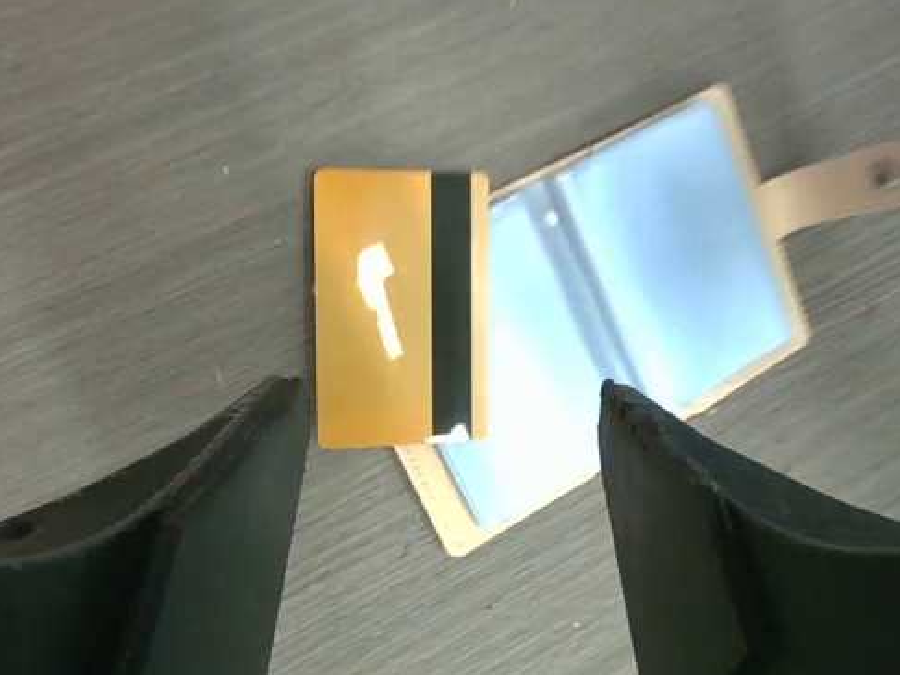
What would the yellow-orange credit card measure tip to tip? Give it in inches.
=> 3.3
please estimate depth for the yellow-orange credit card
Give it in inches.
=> 8.9
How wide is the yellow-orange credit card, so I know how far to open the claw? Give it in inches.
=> 2.1
